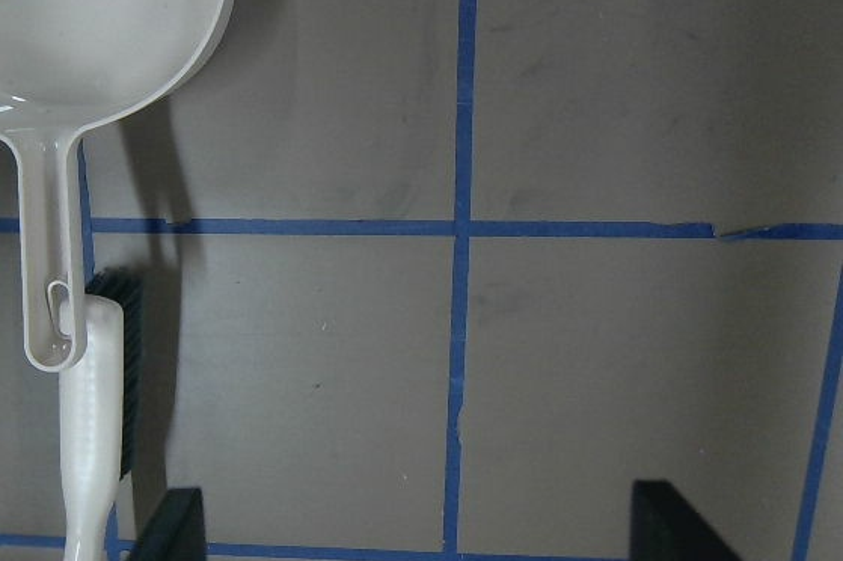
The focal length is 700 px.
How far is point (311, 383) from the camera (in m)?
0.467
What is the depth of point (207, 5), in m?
0.413
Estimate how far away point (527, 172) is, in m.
0.426
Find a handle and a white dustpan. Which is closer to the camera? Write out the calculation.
Handle: at (50, 223), depth ≈ 37.3 cm
White dustpan: at (44, 9), depth ≈ 42.5 cm
Depths: 37.3 < 42.5
Closer to the camera: handle
